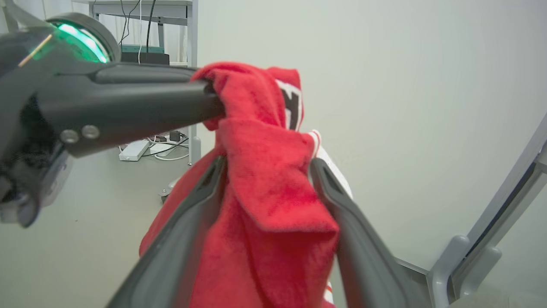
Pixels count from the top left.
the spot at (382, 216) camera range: 64.7 cm.
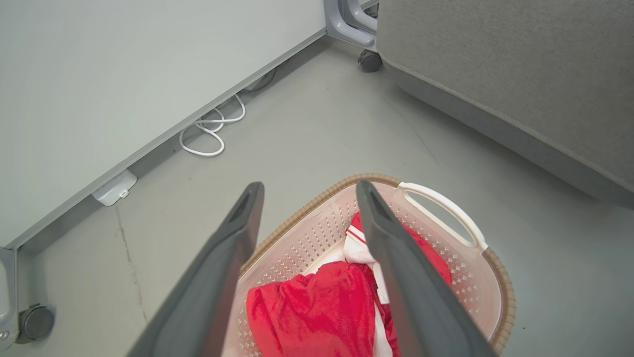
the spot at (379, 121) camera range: 57.4 cm.
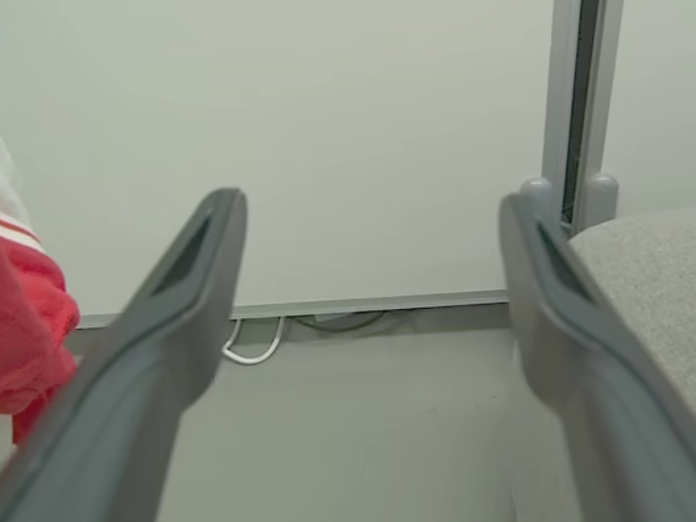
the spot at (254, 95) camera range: 70.6 cm.
